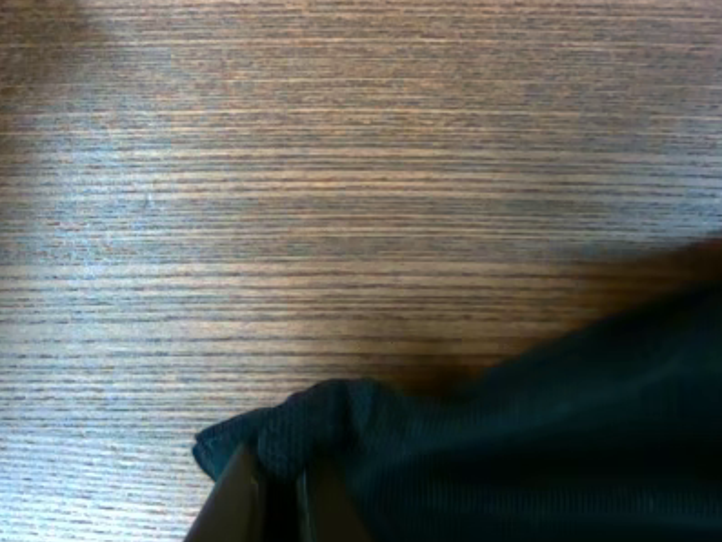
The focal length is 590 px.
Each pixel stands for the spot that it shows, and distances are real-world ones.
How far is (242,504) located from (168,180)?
82mm

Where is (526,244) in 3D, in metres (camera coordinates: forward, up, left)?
(0.138, 0.006, -0.037)

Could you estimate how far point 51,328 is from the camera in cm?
13.1

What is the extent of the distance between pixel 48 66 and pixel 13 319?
0.194 ft

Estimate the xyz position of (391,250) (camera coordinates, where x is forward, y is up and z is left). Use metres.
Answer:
(0.136, 0.005, -0.007)

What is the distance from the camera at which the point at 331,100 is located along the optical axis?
0.13m

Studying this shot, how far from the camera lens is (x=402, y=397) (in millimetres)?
140

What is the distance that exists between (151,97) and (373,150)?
0.05 metres

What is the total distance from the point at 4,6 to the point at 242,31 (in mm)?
54

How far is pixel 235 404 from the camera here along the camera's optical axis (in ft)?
0.45

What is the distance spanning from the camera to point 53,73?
0.12 metres

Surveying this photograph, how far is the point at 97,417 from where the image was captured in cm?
13.5

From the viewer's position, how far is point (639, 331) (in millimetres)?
141

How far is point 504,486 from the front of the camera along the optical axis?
0.475ft

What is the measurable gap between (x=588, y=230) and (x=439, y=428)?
0.183 ft

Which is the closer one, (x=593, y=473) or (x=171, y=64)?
(x=171, y=64)

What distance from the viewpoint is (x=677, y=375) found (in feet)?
0.46

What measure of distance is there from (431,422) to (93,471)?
82mm

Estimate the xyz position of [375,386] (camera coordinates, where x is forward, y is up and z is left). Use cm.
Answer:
(13.9, -2.7, -0.3)

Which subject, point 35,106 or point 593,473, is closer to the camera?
point 35,106
